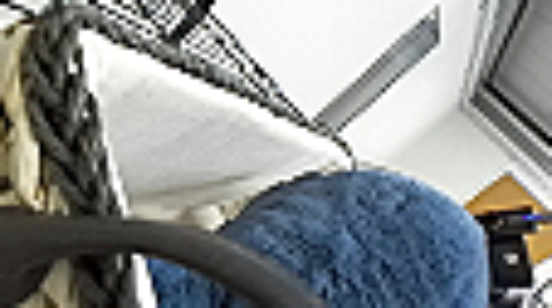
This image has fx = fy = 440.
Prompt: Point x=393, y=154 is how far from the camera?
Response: 4.147 m.

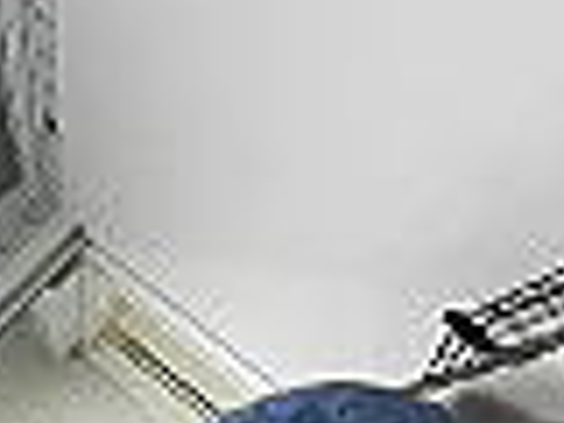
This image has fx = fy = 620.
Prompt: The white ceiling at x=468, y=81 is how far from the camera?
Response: 0.627 m.

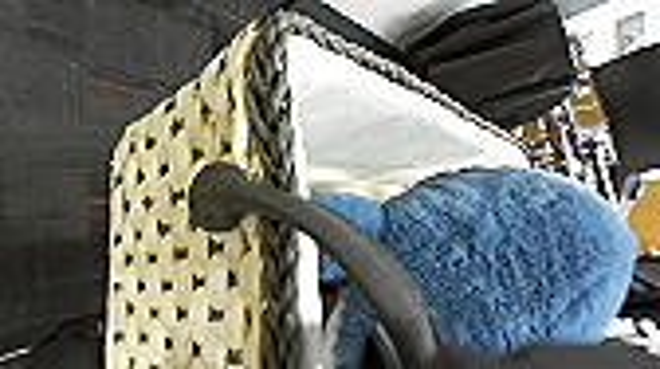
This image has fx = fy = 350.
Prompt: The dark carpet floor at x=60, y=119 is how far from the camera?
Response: 0.850 m.

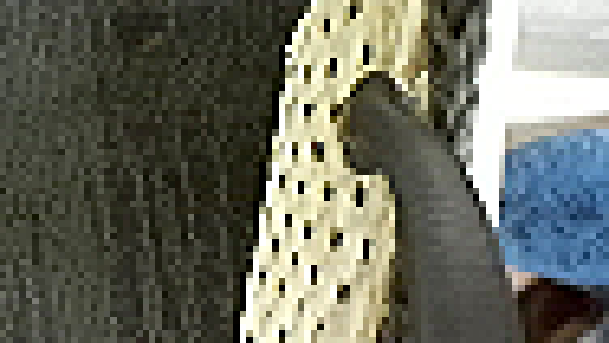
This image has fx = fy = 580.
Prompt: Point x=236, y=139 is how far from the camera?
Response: 0.295 m.

